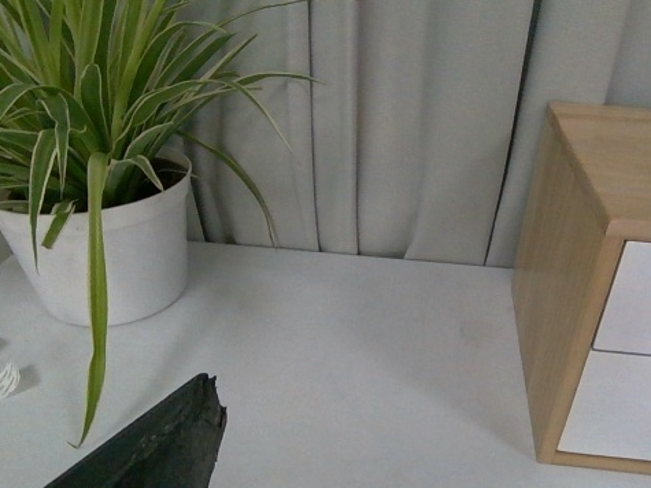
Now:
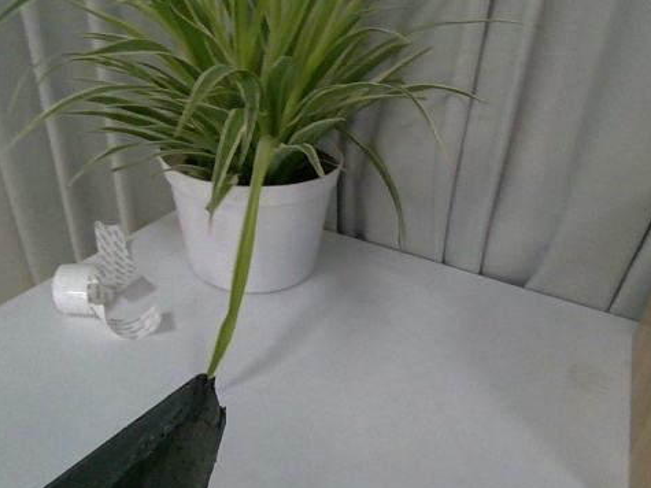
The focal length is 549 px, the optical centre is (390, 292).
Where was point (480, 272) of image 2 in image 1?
[358, 252]
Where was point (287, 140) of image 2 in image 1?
[121, 154]
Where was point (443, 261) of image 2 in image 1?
[319, 249]
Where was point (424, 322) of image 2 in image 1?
[311, 314]
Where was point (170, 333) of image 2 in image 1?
[36, 388]
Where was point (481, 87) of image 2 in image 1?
[317, 68]
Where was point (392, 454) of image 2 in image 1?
[303, 452]
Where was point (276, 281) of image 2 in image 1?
[146, 305]
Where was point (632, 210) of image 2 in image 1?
[485, 165]
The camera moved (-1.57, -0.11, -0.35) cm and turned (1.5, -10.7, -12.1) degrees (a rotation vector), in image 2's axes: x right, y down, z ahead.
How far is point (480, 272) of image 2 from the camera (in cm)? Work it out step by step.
In image 1: (358, 252)
Lens distortion: small
With the camera's turn undone = (358, 252) rotated by (-1.5, 10.7, 12.1) degrees = (468, 271)
Parallax in x = 468 - 480 = -12 px
Pixels from centre = 468 - 390 = 78 px
Depth = (focal length × move right - pixels from centre × move ahead) / parallax = (549 × (-1.57) - 78 × (-0.35)) / (-12) = (-861.93 - (-27.3)) / (-12) = -834.63 / (-12) = 69.6 cm
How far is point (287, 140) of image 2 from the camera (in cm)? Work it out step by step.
In image 1: (121, 154)
Lens distortion: small
With the camera's turn undone = (121, 154) rotated by (-1.5, 10.7, 12.1) degrees = (269, 138)
Parallax in x = 269 - 287 = -18 px
Pixels from centre = 269 - 390 = -121 px
Depth = (focal length × move right - pixels from centre × move ahead) / parallax = (549 × (-1.57) - (-121) × (-0.35)) / (-18) = (-861.93 - 42.35) / (-18) = -904.28 / (-18) = 50.2 cm
